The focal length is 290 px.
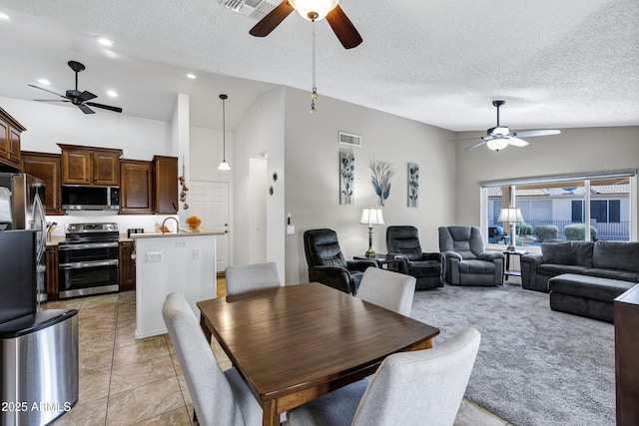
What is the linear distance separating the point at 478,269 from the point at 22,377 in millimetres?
5486

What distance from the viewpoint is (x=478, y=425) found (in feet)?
5.85

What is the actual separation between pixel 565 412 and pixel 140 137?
6771 millimetres

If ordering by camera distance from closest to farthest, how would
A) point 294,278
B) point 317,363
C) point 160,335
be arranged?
point 317,363 → point 160,335 → point 294,278

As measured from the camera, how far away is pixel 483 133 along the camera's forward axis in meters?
6.15

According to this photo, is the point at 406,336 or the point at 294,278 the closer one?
the point at 406,336

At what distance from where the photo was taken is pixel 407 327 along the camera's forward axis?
1416mm

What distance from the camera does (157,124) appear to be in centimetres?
570

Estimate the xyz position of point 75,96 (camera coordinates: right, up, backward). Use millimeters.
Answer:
(-2982, 1427, -3547)

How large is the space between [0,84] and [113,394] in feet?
15.8

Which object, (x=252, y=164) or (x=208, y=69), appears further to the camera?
(x=252, y=164)

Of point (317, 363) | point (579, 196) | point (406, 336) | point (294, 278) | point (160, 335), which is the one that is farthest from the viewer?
point (579, 196)

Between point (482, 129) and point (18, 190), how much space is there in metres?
7.38

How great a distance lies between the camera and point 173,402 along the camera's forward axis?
2035 millimetres

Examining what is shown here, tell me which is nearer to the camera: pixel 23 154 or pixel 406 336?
pixel 406 336

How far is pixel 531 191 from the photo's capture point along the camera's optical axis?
19.0ft

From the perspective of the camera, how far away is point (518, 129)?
5.45 meters

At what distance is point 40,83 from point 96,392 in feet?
14.4

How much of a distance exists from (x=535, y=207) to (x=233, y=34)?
6.11 metres

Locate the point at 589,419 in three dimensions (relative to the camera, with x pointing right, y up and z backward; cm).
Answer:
(168, -128, -180)

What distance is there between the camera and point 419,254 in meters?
5.11

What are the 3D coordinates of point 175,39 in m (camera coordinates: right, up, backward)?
(-1.43, 1.72, -2.88)

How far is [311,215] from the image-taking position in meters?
4.33
